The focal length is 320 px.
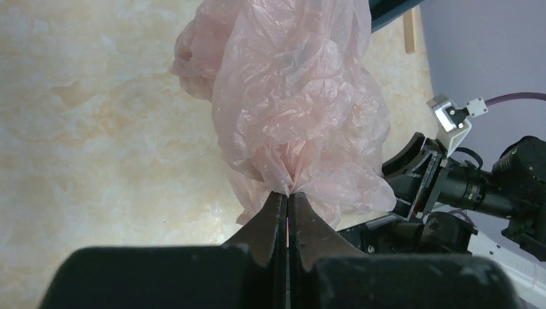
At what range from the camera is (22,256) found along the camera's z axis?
0.338 meters

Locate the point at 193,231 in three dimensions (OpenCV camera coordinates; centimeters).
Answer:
(-10.7, 10.4, 43.3)

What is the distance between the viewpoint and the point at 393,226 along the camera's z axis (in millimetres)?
620

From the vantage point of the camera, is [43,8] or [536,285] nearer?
[43,8]

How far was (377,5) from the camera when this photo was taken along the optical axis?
443 millimetres

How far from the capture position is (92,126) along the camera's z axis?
380 mm

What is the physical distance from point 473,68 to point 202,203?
0.723 meters

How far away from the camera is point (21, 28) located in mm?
351

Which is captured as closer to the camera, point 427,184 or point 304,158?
point 304,158

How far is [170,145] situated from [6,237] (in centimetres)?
19.0

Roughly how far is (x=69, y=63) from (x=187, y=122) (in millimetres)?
150

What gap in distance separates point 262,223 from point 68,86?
1.225 ft

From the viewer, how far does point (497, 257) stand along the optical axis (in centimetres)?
49.1

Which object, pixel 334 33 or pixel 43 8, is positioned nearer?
pixel 334 33

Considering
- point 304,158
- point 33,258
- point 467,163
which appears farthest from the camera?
point 467,163

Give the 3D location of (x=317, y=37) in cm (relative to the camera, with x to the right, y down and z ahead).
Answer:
(2.0, -5.2, 13.9)

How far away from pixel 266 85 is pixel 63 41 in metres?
0.351

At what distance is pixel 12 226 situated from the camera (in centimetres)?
33.5

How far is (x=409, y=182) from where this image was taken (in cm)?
39.4

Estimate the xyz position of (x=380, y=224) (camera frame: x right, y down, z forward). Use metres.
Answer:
(0.215, 0.139, 0.620)

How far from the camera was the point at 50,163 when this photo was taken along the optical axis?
1.167ft

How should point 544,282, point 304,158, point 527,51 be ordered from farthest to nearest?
point 527,51, point 544,282, point 304,158

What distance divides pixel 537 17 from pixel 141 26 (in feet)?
2.539
